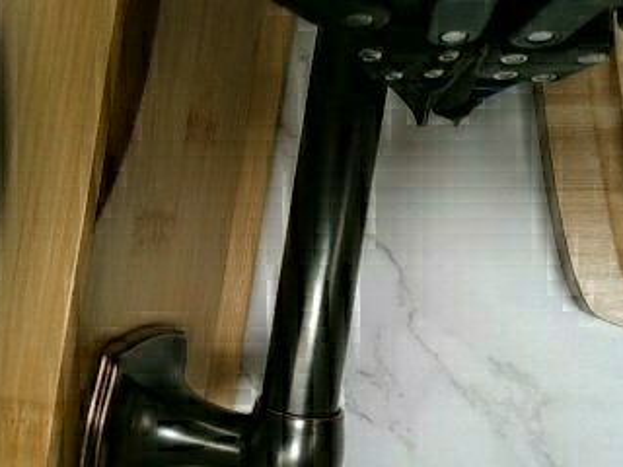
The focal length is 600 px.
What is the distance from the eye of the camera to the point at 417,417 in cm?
22.2

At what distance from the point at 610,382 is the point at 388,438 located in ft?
0.263

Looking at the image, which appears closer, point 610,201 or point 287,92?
point 610,201

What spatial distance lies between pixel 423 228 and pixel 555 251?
0.047 m

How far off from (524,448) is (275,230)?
0.118 metres

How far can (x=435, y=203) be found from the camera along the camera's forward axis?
0.732ft

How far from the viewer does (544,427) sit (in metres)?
0.212

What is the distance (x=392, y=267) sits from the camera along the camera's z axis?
22.6 centimetres

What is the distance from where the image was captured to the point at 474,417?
0.218 m

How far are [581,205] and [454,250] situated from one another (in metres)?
0.046

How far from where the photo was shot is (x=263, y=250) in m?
0.227

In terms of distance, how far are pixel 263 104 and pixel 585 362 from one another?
0.146m

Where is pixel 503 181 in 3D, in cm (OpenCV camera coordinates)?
(7.0, -1.9, 21.8)

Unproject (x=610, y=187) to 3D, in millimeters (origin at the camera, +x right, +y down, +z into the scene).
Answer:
(97, -15, 195)

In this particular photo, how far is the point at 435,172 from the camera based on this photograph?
8.79 inches

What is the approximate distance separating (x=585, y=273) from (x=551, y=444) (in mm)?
63

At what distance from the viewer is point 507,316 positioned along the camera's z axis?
217 mm

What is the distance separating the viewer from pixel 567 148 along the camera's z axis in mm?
199

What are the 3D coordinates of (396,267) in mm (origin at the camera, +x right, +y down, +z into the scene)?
(32, 13, 226)
